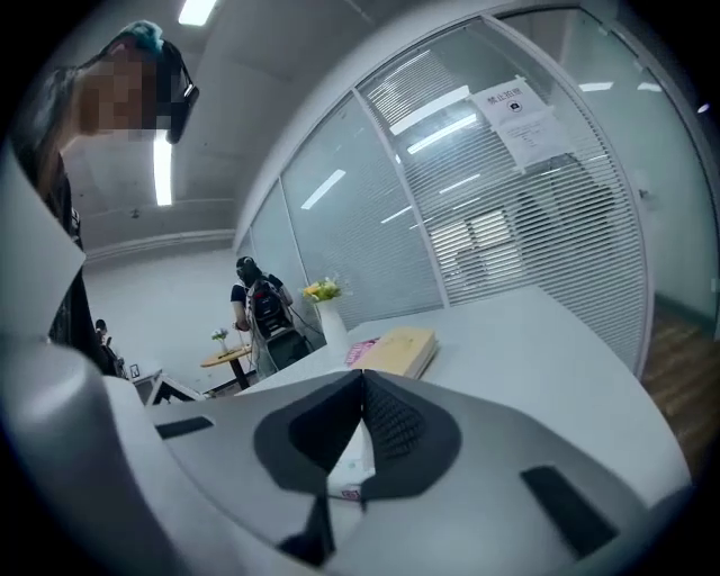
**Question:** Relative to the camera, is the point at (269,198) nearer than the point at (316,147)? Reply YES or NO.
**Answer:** NO

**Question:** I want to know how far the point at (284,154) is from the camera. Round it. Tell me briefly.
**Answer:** Roughly 1.4 m from the viewpoint.

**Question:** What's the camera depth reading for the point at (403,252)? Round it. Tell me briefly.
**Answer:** Roughly 0.9 m from the viewpoint.

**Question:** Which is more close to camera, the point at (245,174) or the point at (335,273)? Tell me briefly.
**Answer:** Going with the point at (335,273).

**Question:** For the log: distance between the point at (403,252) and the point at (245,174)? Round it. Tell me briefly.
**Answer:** Looks like 3.0 m.

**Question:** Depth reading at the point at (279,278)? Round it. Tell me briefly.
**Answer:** Close to 1.9 m.

